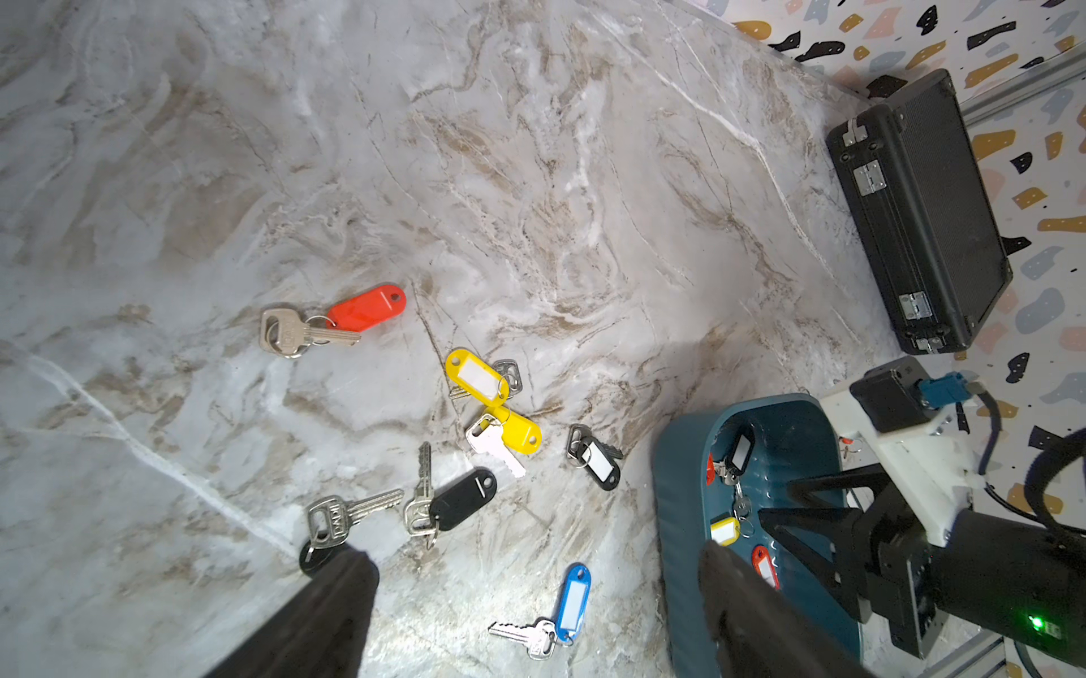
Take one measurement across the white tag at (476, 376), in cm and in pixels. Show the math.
Real size ≈ 3.0 cm
Edges: (463, 366), (498, 394)
Apparent size = √((498 - 463)² + (394 - 366)²) = 45 px
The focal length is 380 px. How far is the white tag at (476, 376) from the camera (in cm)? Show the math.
Distance from the camera = focal length · real size / apparent size = 380 · 3.0 / 45 = 25.3 cm
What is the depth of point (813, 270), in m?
0.440
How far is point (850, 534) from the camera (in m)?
0.233
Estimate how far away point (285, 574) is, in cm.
21.3
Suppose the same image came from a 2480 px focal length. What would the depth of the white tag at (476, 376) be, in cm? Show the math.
Distance from the camera = focal length · real size / apparent size = 2480 · 3.0 / 45 = 165.3 cm
